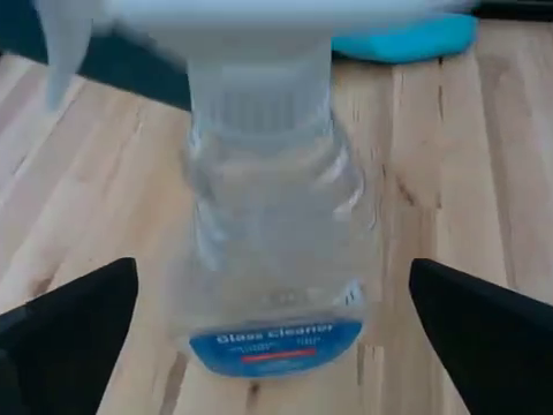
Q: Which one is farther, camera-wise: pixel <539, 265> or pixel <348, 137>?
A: pixel <348, 137>
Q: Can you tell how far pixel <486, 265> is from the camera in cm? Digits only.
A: 30.5
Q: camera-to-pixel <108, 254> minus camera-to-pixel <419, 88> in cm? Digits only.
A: -10.9
